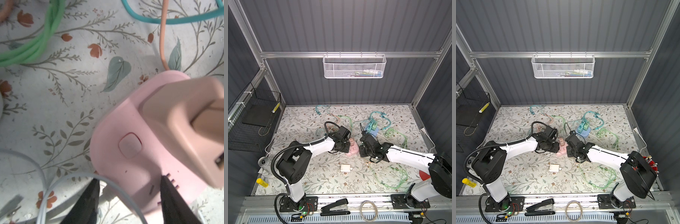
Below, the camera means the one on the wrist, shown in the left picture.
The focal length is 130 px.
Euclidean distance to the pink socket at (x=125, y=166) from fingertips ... 0.014 metres
